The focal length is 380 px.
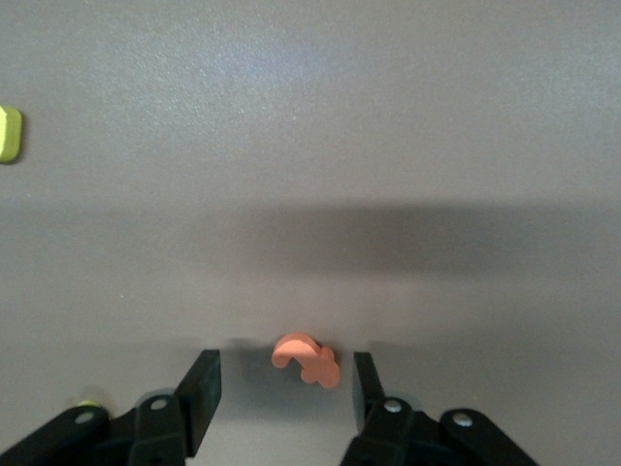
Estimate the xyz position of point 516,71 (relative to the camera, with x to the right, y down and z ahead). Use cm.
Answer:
(7.9, -6.3, 14.4)

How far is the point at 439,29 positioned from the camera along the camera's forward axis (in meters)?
0.143

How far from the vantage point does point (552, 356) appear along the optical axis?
16.7cm

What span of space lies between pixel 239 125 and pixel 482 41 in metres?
0.100

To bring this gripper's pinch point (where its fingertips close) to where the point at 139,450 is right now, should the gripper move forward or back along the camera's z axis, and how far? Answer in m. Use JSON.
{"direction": "back", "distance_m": 0.075}

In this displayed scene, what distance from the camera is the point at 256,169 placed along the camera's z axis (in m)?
0.156

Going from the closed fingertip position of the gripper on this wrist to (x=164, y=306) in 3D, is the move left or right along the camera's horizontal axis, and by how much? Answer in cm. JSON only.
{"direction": "left", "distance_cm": 5.6}

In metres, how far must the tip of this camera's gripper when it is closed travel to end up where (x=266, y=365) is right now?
0.014

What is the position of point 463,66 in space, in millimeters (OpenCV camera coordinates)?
(58, -65, 145)

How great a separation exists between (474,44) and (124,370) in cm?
20.8

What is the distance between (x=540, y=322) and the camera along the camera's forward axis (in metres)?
0.164

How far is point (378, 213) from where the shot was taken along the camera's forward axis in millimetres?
157

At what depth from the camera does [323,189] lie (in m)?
0.156

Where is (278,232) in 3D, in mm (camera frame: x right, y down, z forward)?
(-14, -1, 161)

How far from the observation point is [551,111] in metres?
0.147

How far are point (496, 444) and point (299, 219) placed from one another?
0.336ft

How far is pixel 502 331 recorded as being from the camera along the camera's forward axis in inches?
6.51

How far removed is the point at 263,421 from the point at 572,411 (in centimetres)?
14.4

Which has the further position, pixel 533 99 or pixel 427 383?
pixel 427 383

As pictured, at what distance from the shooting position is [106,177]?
0.159 meters

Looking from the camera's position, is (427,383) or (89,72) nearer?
(89,72)

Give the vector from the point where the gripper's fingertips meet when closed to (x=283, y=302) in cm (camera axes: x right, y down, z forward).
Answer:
(-0.2, -3.0, 0.3)

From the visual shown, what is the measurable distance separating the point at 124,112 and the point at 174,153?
1.02 inches

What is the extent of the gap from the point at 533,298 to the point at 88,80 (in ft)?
0.683
